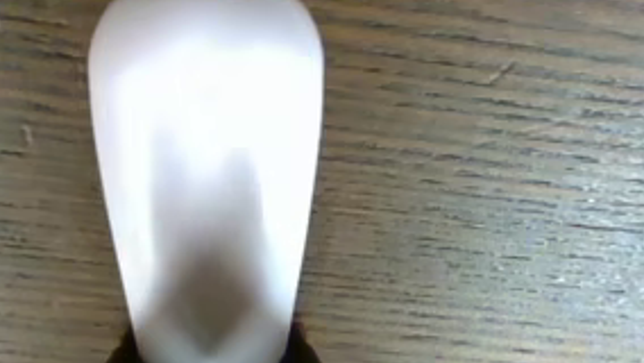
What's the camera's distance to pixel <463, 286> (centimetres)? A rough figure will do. 9 cm.
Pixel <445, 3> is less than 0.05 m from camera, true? No.
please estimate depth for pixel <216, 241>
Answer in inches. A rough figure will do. 3 in.
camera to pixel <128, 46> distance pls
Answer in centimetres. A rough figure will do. 7 cm.
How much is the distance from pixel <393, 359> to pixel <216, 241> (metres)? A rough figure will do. 0.03 m.
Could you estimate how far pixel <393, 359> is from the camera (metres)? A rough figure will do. 0.10 m.
